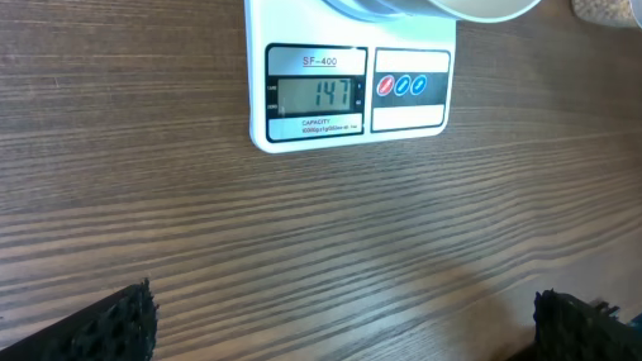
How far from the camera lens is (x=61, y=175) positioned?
0.681 feet

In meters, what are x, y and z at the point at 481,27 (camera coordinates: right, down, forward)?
(0.133, -0.127, 0.325)

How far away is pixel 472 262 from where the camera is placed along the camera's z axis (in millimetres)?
367

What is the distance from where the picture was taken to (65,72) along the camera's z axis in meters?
0.200

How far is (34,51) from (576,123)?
18.11 inches

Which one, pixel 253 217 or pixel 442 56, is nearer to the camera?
pixel 253 217

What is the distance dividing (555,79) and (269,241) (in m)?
0.321

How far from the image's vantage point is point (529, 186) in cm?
39.1

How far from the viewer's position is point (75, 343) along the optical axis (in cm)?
7.3

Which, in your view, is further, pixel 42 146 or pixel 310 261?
pixel 310 261

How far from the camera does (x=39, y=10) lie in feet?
0.630

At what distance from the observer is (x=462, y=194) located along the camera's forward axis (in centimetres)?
34.5

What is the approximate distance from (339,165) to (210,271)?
10.5cm

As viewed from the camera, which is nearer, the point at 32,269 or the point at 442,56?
the point at 32,269

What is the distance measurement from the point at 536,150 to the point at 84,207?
14.75 inches

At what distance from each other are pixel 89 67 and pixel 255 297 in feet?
0.523

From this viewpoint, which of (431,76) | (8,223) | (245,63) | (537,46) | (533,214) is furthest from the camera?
(533,214)

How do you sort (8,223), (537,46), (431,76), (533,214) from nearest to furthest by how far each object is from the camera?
(8,223)
(431,76)
(537,46)
(533,214)

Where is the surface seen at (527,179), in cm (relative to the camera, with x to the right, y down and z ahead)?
(20.3, -0.1, 38.8)

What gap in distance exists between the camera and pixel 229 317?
0.860 ft

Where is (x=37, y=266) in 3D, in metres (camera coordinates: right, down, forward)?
(-0.136, 0.041, 0.210)

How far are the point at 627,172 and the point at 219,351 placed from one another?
1.699ft

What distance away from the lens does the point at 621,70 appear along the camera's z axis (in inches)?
17.46
